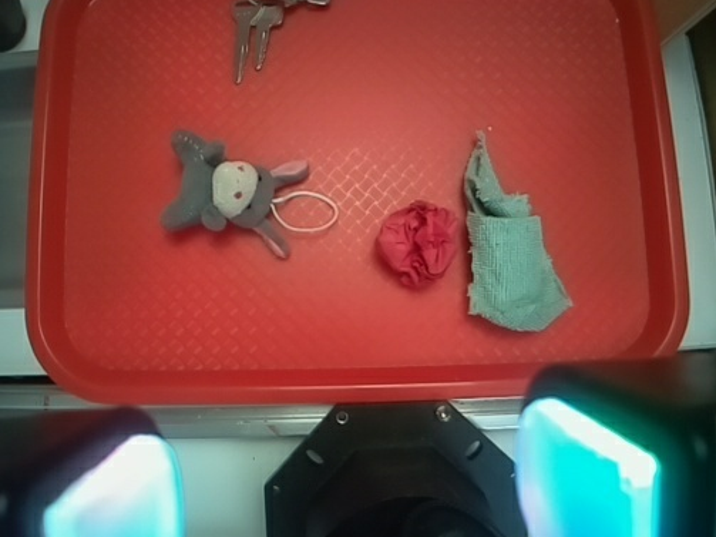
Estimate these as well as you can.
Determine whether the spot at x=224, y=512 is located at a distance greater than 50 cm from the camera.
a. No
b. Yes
a
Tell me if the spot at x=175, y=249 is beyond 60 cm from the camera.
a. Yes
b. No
b
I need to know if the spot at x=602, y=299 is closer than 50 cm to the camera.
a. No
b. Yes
b
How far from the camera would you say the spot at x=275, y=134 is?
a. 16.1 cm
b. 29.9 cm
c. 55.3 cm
b
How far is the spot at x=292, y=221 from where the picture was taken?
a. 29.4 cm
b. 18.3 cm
a
